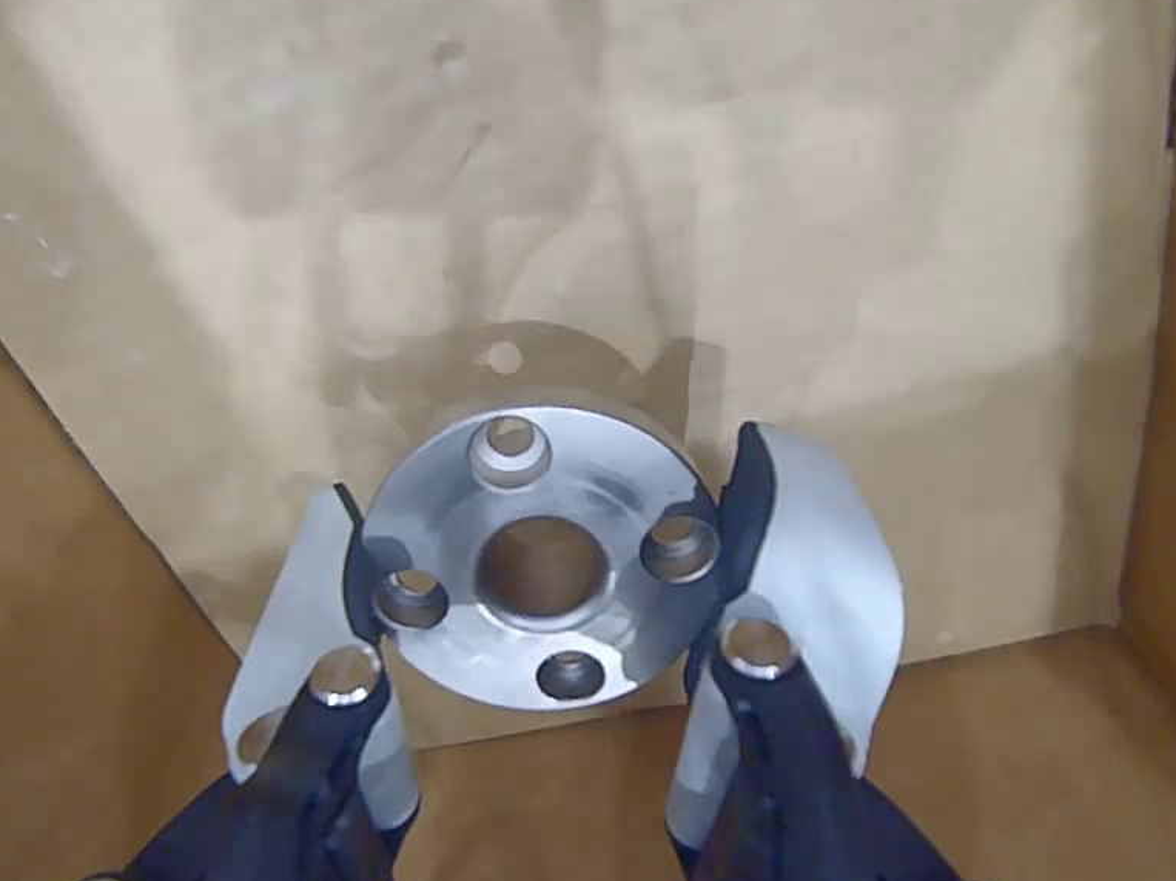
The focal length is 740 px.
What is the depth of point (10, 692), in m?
0.13
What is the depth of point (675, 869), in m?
0.17
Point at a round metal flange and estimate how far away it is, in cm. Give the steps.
Location: (546, 546)
Edges: (373, 556), (714, 556)
Size in pixels = 714 - 373 = 341 px
Physical size ≈ 5.3 cm
Distance = focal length * physical size / size in pixels = 740 * 5.3 / 341 = 11.5 cm
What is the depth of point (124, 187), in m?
0.12
